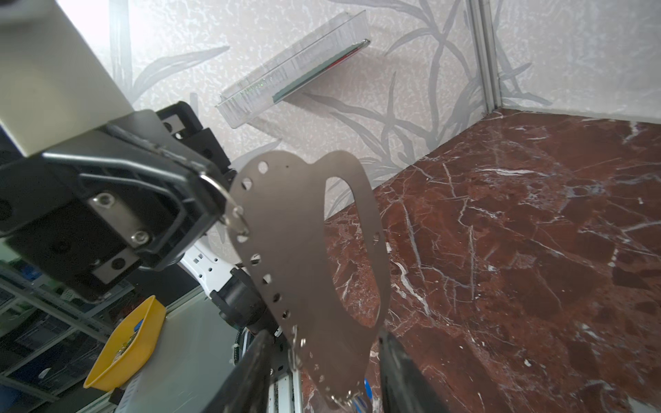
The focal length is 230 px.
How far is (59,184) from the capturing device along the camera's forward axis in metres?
0.10

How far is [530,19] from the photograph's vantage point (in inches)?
20.01

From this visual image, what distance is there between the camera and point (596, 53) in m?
0.44

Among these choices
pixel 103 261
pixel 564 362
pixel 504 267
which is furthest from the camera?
pixel 504 267

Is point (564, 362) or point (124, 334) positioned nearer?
point (564, 362)

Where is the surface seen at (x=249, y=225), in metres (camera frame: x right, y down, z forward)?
(-0.026, 0.006, 0.083)

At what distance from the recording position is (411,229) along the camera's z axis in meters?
0.49

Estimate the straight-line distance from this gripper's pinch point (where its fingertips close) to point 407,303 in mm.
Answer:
333

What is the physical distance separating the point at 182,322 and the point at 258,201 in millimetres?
789

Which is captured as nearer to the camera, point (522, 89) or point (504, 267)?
point (504, 267)

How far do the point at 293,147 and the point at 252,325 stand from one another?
43.8 centimetres

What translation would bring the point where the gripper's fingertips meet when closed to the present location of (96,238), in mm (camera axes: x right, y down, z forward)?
(-110, -36, 20)

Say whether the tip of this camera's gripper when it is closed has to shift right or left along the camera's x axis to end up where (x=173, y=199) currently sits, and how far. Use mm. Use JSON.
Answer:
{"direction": "left", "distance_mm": 50}

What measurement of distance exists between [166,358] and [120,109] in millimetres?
704

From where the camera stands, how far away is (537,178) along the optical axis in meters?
0.42

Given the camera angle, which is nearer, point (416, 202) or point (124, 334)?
point (416, 202)

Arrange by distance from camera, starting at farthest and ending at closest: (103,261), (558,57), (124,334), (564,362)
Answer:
1. (124,334)
2. (558,57)
3. (564,362)
4. (103,261)

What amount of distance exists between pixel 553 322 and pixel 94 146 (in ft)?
1.42

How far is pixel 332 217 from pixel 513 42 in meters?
0.60

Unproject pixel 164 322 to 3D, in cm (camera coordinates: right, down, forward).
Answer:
(-50.8, 34.6, 75.4)

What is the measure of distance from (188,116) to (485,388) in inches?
15.06

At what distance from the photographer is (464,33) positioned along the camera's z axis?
613 mm

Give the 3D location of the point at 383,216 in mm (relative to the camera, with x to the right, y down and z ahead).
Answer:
(150, 21, 571)

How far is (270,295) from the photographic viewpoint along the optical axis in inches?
3.76

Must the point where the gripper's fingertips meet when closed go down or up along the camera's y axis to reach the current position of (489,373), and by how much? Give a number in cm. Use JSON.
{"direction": "down", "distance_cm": 12.9}

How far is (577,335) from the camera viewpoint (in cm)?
25.6

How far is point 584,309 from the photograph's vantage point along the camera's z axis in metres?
0.27
